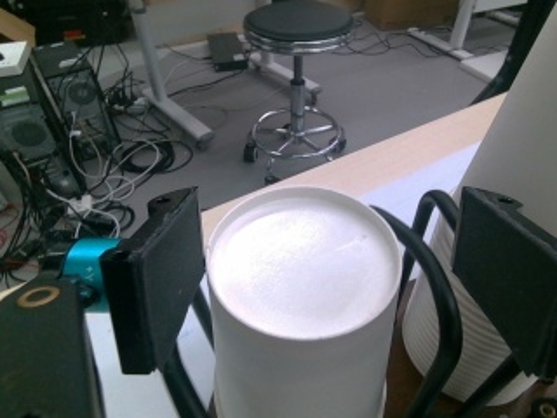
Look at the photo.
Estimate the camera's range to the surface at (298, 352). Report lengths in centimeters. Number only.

8.8

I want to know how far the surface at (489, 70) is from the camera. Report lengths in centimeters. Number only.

191.2

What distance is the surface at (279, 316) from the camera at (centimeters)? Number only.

9.1

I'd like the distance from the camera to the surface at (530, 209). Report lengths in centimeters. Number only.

11.4

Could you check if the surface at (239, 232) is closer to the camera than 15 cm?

yes

